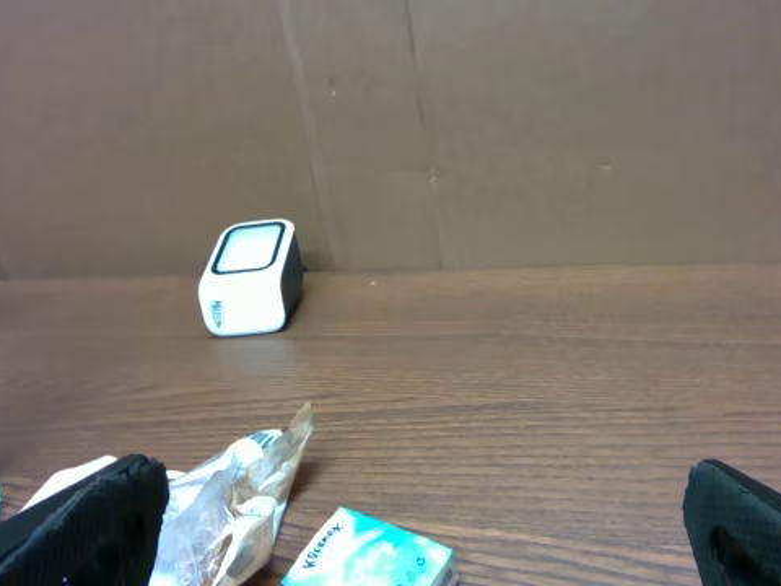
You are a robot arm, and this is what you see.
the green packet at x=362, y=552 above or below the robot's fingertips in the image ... Below.
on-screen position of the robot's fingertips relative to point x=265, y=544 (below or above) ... Above.
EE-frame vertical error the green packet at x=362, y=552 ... Down: 0.159 m.
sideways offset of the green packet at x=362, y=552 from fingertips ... Left: 0.037 m.
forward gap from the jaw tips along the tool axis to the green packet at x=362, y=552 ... 0.114 m.
